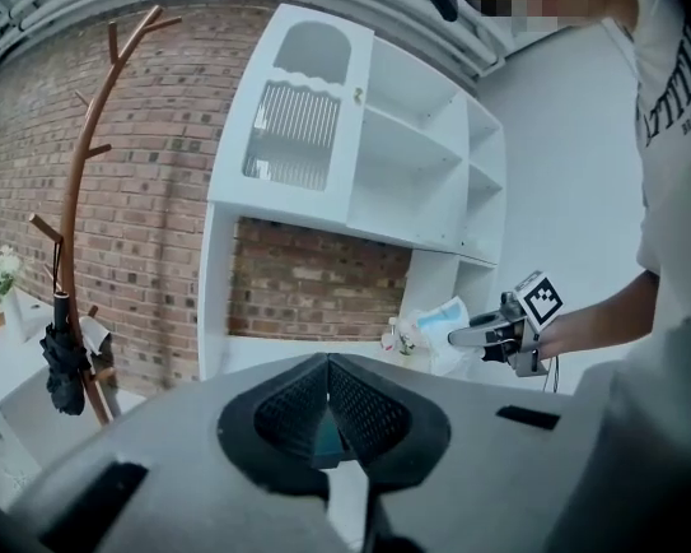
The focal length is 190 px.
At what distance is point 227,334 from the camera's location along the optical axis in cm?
67.0

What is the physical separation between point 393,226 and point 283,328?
60.7 cm

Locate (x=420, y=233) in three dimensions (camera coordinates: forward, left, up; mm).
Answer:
(729, -297, 164)

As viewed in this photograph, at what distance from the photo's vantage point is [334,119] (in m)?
0.359

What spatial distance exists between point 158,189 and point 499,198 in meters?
1.347

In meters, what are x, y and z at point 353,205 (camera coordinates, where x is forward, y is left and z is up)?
(0.673, -0.031, 0.257)

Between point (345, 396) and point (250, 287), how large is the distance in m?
0.675

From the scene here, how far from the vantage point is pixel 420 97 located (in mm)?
585

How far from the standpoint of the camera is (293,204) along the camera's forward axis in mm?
364

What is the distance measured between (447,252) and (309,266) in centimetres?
50.1

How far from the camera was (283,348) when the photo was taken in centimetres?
68.2

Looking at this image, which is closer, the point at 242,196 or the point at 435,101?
the point at 242,196

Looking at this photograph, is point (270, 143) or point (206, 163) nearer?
point (270, 143)

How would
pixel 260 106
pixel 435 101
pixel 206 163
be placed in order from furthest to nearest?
pixel 435 101, pixel 206 163, pixel 260 106

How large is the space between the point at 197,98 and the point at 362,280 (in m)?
1.021

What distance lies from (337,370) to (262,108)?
0.486m

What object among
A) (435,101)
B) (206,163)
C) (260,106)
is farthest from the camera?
(435,101)

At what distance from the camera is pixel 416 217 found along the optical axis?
0.753 meters

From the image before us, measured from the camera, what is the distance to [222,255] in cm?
44.9

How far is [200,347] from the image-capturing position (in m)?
0.366

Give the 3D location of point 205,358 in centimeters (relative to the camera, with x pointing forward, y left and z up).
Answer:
(38.1, 33.2, -20.7)

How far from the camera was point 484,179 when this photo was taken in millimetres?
620

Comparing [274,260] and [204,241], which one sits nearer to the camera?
[204,241]
